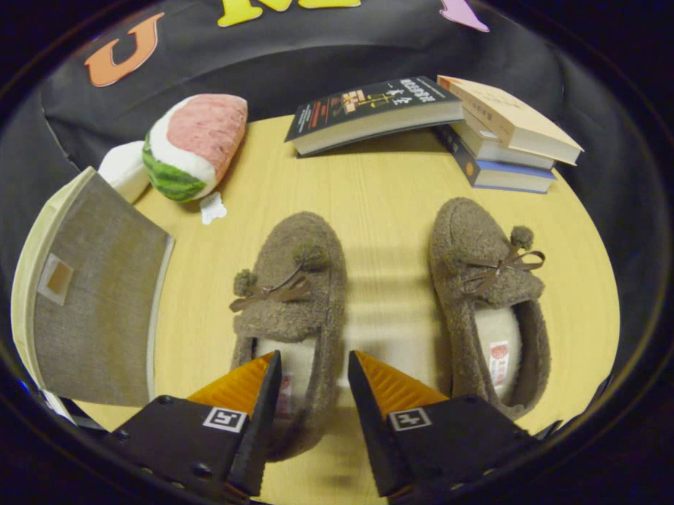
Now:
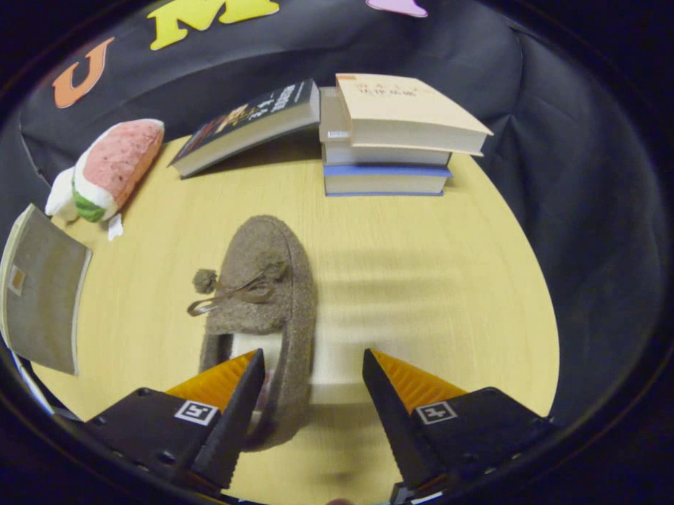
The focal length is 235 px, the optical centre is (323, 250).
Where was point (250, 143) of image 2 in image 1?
[393, 128]
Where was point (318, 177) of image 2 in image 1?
[456, 168]
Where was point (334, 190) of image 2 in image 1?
[482, 182]
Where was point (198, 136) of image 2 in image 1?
[311, 114]
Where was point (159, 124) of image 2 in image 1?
[243, 101]
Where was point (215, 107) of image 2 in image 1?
[298, 93]
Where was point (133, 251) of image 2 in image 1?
[257, 234]
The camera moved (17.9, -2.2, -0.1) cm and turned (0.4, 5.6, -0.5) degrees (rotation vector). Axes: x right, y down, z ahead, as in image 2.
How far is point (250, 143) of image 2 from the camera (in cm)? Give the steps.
In image 1: (393, 128)
Lens distortion: too large to triangulate
Depth ≈ 27.9 cm
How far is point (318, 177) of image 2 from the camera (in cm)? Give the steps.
In image 1: (456, 168)
Lens distortion: too large to triangulate
Depth ≈ 30.4 cm
